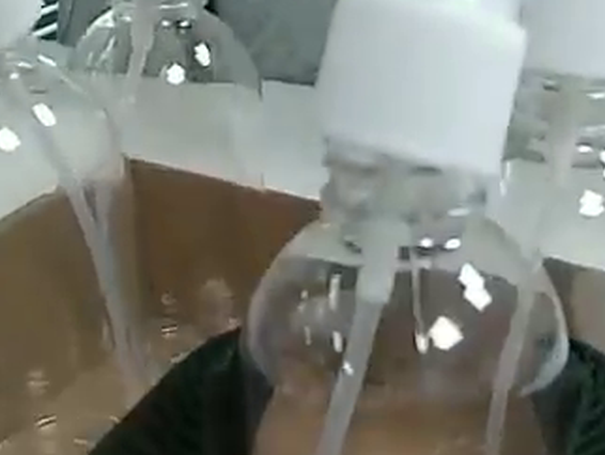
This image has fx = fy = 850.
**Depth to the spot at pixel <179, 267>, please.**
approx. 8.1 in

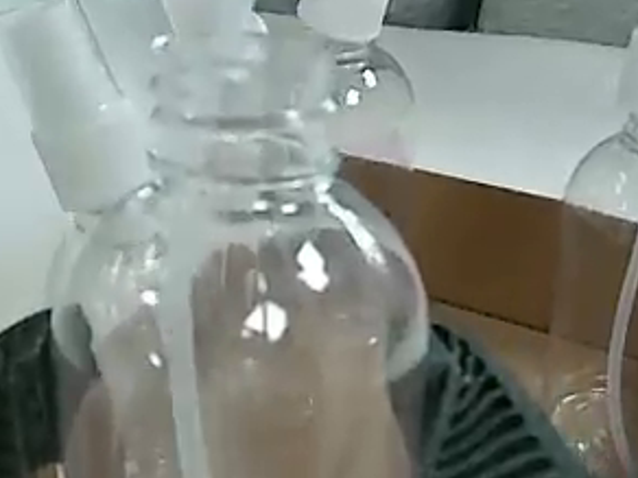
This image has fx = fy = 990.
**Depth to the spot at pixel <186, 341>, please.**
approx. 4.3 in

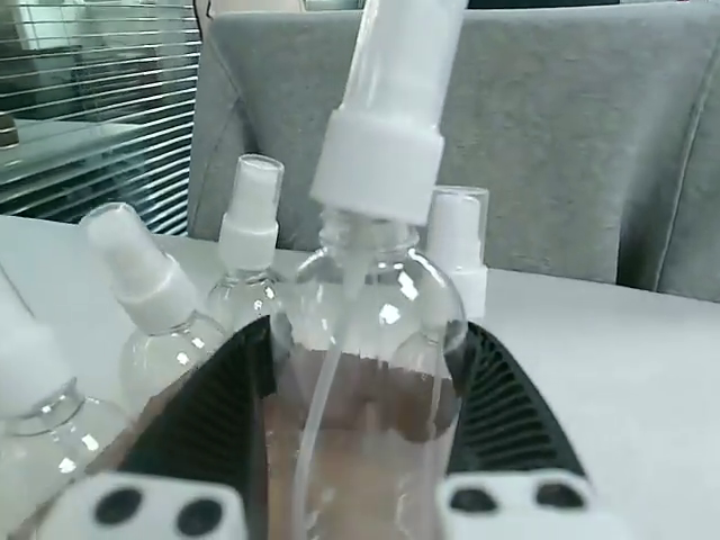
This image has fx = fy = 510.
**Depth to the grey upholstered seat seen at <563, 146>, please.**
approx. 13.9 in

